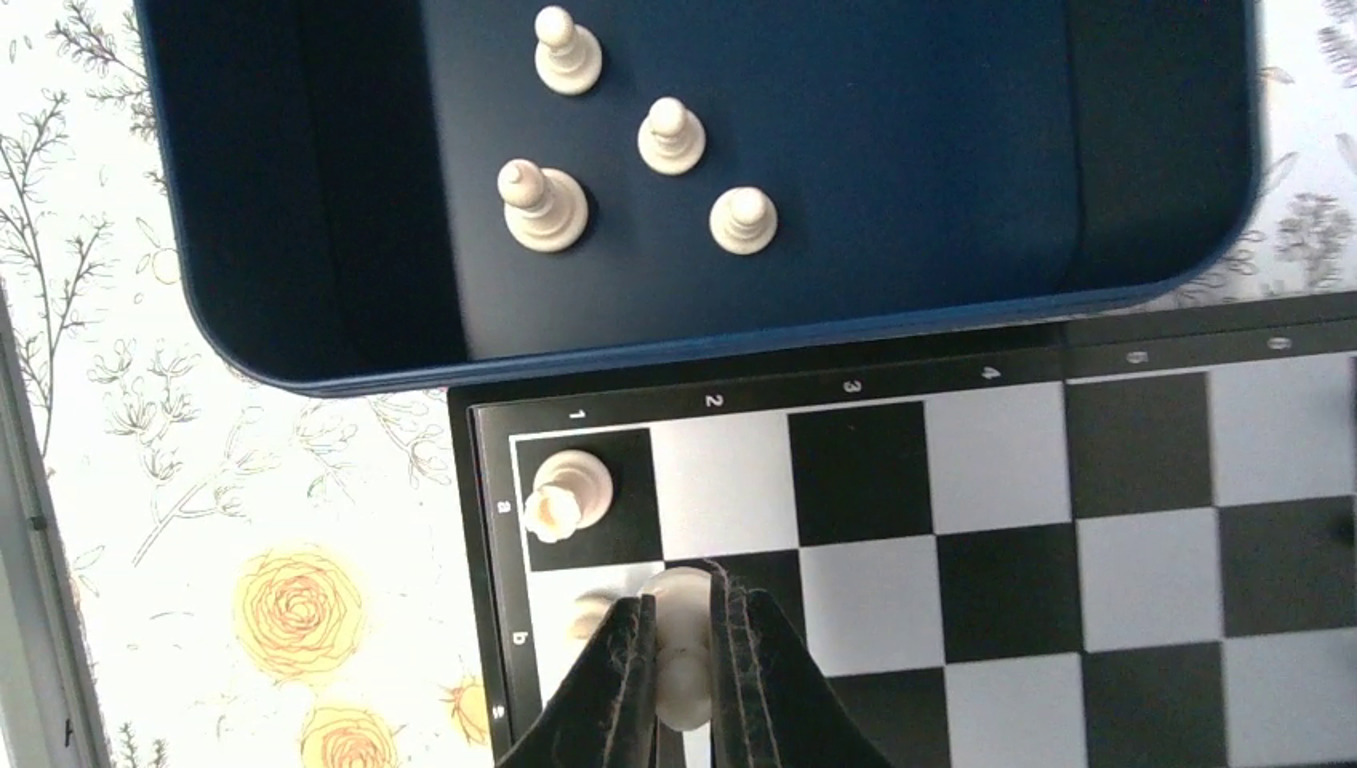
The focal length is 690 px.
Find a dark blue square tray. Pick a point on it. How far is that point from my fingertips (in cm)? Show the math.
Where the fingertips would meet: pixel (695, 634), depth ≈ 9.5 cm
Dark blue square tray: pixel (320, 192), depth ≈ 16.9 cm
Ahead = object depth - fingertip depth = 16.9 - 9.5 = 7.4 cm
Right of the fingertips ≈ -9.1 cm
Down from the fingertips ≈ -8.3 cm
Total distance = √(ahead² + right² + down²) = √(7.4² + (-9.1)² + (-8.3)²) = 14.4 cm
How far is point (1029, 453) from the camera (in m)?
0.16
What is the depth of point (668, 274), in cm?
16.9
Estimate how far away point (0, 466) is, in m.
0.18
